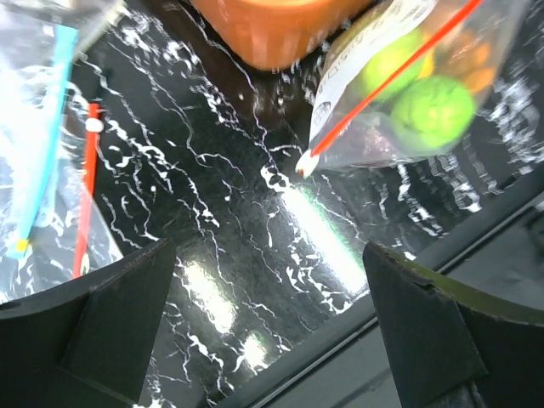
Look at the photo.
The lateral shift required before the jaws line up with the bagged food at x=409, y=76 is 12.4 centimeters to the right.
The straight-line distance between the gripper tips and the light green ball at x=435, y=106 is 22.9 centimeters.
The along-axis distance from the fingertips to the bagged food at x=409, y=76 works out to 20.4 centimeters.
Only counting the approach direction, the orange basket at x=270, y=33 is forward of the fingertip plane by 23.2 centimeters.
